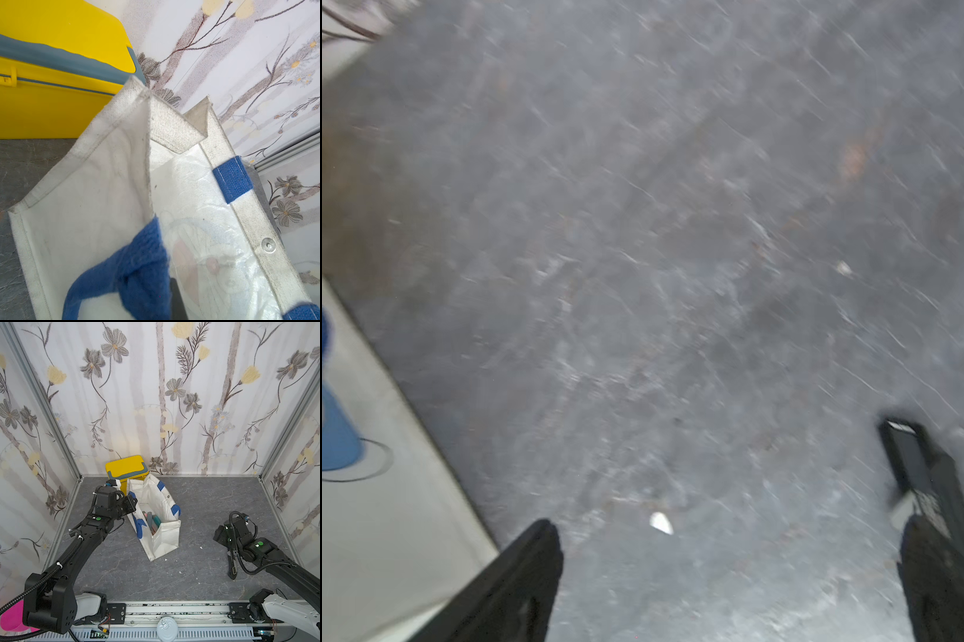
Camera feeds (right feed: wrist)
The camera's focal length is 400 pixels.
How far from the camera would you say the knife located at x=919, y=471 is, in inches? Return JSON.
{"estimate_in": 6}
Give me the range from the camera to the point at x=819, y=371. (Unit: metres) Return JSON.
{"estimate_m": 0.19}
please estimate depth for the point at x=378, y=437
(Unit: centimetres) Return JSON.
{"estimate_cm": 30}
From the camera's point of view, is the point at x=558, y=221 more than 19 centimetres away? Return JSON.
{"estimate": true}
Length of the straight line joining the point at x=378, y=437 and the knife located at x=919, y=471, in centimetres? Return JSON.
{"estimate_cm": 32}
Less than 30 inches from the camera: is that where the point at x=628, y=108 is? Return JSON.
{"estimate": true}
